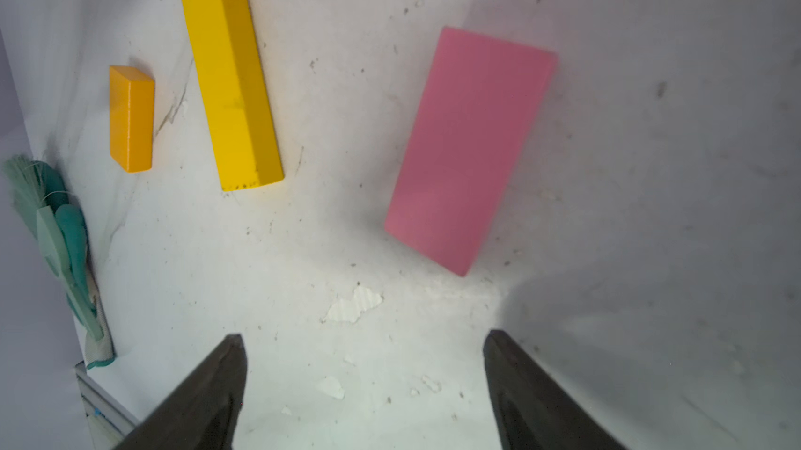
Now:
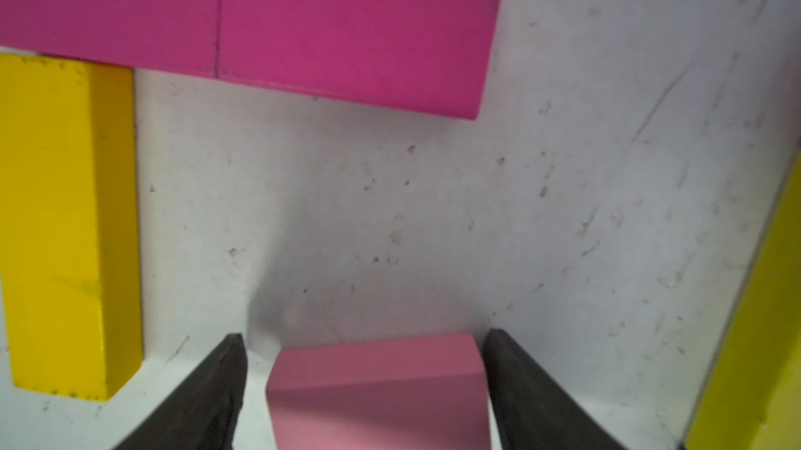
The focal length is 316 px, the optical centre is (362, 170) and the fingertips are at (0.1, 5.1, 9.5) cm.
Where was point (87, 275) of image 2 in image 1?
[235, 95]
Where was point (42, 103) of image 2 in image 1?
out of view
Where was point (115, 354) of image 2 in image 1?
[260, 155]
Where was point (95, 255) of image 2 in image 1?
[236, 80]
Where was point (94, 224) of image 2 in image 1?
[233, 60]
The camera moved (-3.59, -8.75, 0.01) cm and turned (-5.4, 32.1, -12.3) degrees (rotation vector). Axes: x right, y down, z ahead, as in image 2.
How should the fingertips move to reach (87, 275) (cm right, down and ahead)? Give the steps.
Match in image 1: (235, 95)
Lens distortion: small
With the camera's turn undone = (235, 95) rotated by (5.4, -32.1, 12.3) degrees = (-42, -58)
Shift in y = -58 − 275 = -333 px
Pixels from centre = -58 − 170 = -228 px
Depth = (focal length × move down − pixels from centre × move ahead) / shift = (316 × (-8.75) − (-228) × 0.01) / (-333) = (-2765 − (-2.28)) / (-333) = -2762.72 / (-333) = 8.3 cm
Right of the camera ≈ -7.2 cm
Down from the camera ≈ 2.6 cm
Offset = (right, down, depth) − fingertips = (-7.2, 2.6, 8.3) − (0.1, 5.1, 9.5) = (-7.3, -2.5, -1.2) cm
Would closing now pinch that exact spot? no
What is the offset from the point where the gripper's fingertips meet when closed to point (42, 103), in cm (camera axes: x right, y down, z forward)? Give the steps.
Match in image 1: out of view, so can't triangulate
Estimated depth ≈ 8.0 cm
Right of the camera = (x − centre x) × depth / focal length = (42 − 362) × 8.0 / 316 = -8.1 cm
Down from the camera = (y − centre y) × depth / focal length = (103 − 170) × 8.0 / 316 = -1.7 cm
Offset = (right, down, depth) − fingertips = (-8.1, -1.7, 8.0) − (0.1, 5.1, 9.5) = (-8.2, -6.8, -1.5) cm
Would closing now pinch that exact spot? no
